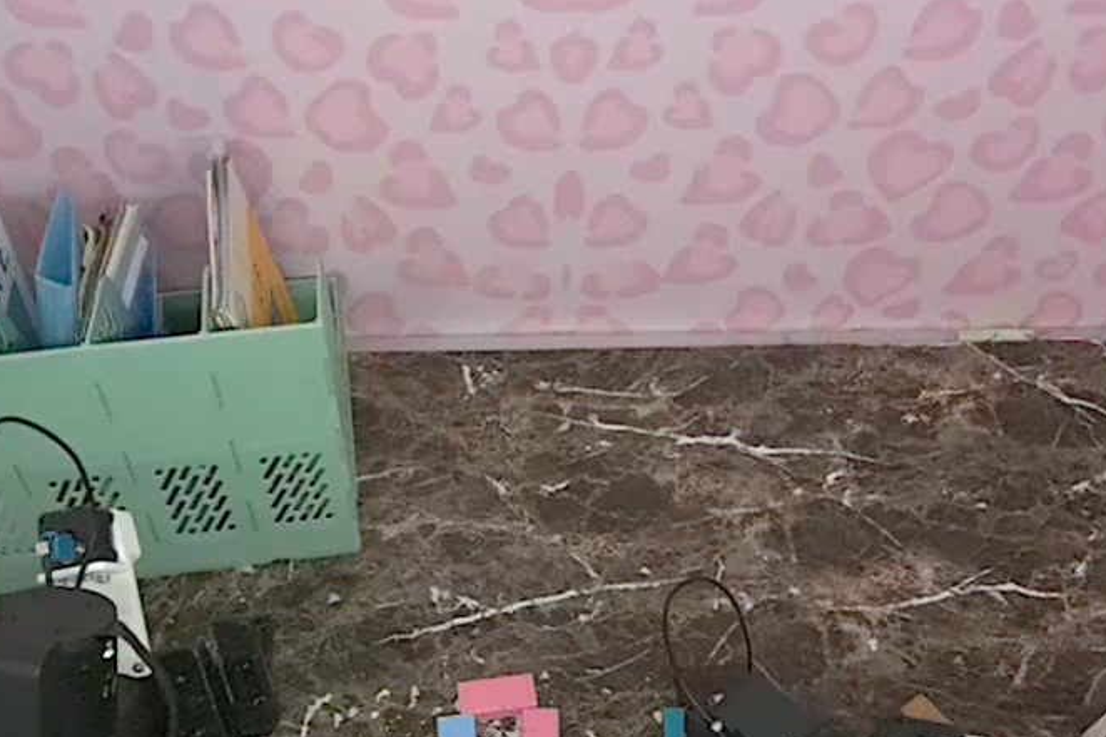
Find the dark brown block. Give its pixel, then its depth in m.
(730, 686), 0.724 m
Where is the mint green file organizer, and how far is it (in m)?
(229, 443), 0.954 m
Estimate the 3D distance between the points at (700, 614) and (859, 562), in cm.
15.1
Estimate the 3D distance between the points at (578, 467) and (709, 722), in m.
0.445
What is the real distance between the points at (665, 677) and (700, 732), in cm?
27.5
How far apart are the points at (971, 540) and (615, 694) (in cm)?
35.4
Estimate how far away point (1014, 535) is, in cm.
109.0
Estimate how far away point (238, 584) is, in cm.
106.5
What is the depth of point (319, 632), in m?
1.034
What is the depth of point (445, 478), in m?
1.139
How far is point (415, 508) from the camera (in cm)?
111.5
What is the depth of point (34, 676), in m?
0.521
